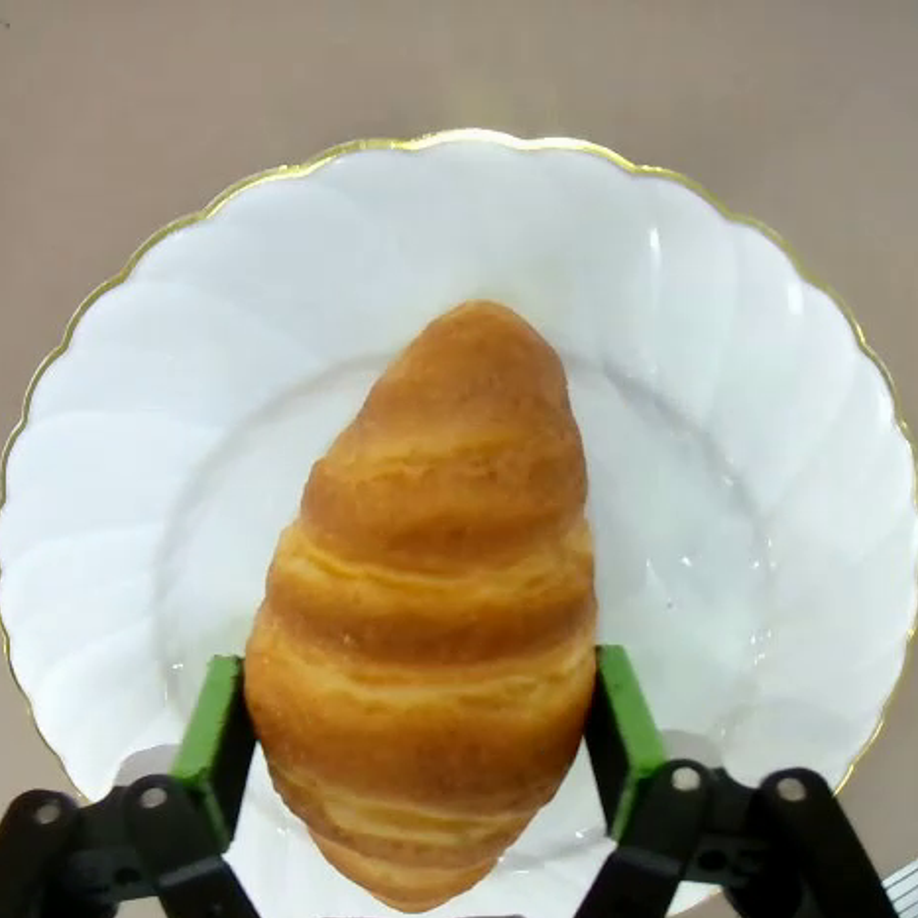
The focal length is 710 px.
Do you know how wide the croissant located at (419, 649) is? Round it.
Width-wise, the croissant located at (419, 649) comes in at 6 cm.

